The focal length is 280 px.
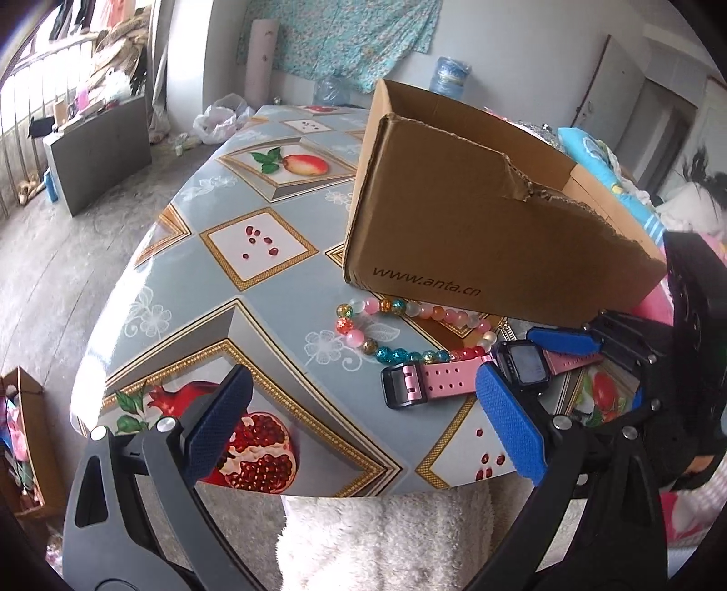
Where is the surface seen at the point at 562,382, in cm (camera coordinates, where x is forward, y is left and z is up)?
(17.3, -15.7, -7.4)

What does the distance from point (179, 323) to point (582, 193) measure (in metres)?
0.457

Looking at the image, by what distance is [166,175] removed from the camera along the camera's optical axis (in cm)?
99.2

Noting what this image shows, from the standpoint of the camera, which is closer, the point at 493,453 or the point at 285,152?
the point at 493,453

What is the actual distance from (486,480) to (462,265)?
132 millimetres

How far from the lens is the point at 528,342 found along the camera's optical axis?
0.171 meters

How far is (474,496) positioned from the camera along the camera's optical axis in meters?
0.115

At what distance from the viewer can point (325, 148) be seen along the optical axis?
327 millimetres

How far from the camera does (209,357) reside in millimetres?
130

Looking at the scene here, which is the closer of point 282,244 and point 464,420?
point 464,420

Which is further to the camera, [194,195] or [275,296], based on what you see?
[194,195]

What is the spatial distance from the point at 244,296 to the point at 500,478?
0.190 meters

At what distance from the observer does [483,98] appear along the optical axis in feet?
5.610

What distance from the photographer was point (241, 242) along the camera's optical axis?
0.616 feet

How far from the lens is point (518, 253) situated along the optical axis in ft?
0.502

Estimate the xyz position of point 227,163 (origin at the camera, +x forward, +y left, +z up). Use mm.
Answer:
(257, 151, 138)

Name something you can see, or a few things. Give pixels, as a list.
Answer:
- white fleecy sleeve [386, 542]

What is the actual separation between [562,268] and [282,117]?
1.470 ft
